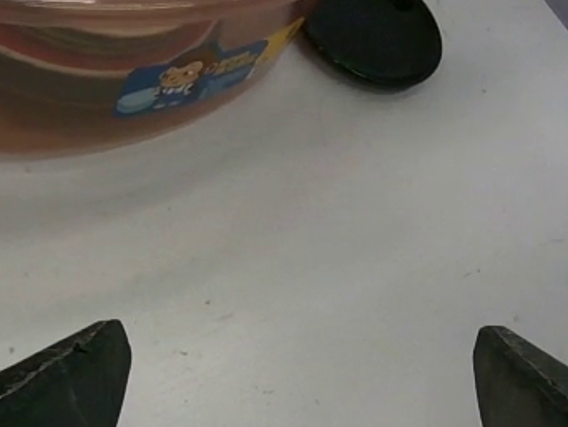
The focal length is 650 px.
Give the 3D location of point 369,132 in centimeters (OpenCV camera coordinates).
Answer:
(7.1, -6.6, 53.8)

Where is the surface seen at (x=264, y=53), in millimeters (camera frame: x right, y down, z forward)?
(-12, -104, 442)

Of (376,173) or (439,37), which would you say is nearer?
(376,173)

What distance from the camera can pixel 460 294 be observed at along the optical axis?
491 millimetres

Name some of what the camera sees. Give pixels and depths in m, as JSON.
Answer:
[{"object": "bin", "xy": [2, 93], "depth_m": 0.411}, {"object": "glossy black plate", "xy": [376, 27], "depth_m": 0.591}]

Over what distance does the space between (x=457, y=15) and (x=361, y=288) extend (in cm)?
34.5

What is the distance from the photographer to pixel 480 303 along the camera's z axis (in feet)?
1.619

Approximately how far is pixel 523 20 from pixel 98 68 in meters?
0.520

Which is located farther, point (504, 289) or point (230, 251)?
point (504, 289)

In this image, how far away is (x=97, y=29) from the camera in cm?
30.2

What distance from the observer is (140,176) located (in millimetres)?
439

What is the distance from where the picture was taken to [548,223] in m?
0.567

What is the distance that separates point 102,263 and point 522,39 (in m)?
0.509

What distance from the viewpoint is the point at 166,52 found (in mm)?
355

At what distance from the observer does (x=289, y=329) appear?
16.69 inches

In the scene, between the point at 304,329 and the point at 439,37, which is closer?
the point at 304,329

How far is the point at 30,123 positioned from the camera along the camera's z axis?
1.384 feet

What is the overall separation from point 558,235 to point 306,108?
0.821ft
